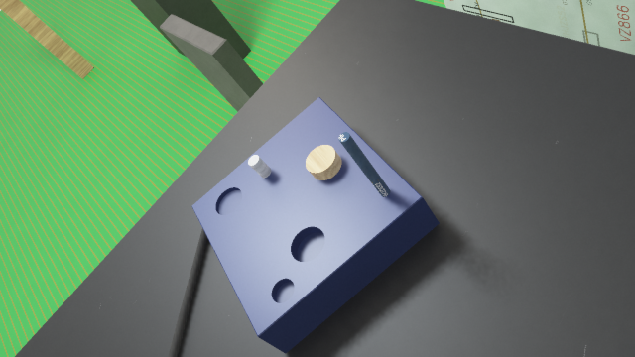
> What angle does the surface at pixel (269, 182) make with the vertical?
About 90 deg
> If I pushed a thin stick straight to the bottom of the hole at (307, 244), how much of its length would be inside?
About 0.7cm
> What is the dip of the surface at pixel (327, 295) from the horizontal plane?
About 90 deg
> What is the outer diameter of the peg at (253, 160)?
About 0.8cm
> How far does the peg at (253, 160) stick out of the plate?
About 1.4cm
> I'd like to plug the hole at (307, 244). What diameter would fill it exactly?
About 2.1cm
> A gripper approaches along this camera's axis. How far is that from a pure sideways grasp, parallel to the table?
About 45 deg
